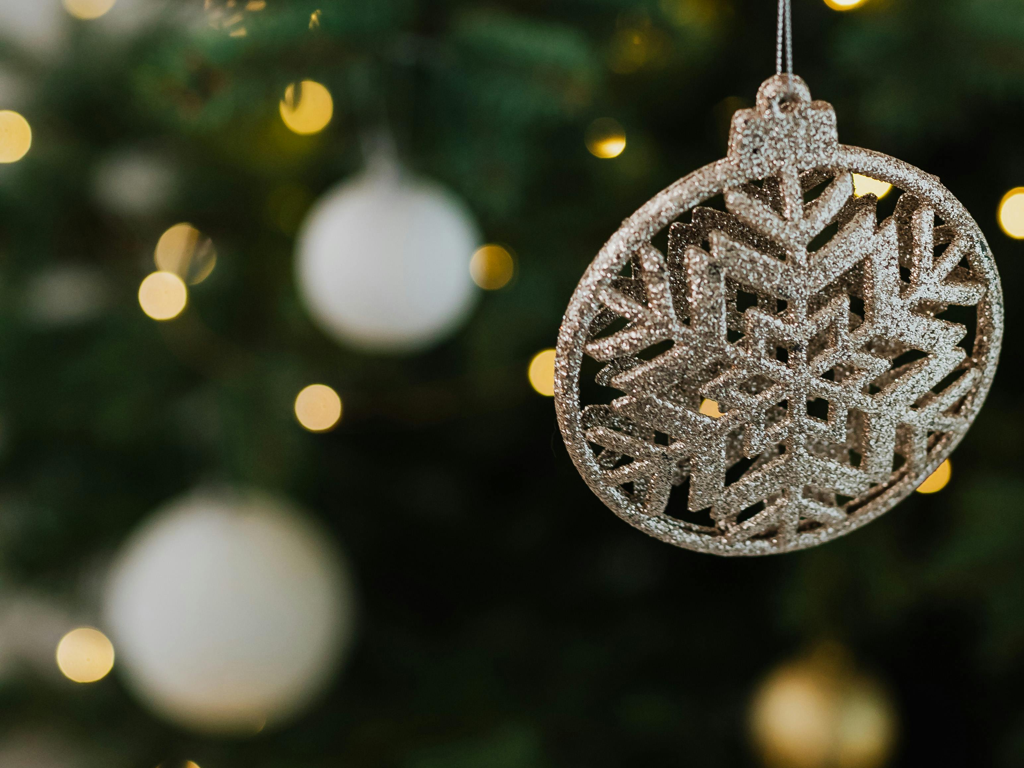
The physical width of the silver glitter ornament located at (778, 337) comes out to 9.3 cm.
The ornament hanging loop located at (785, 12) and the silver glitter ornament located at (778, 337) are 7.2 cm apart.
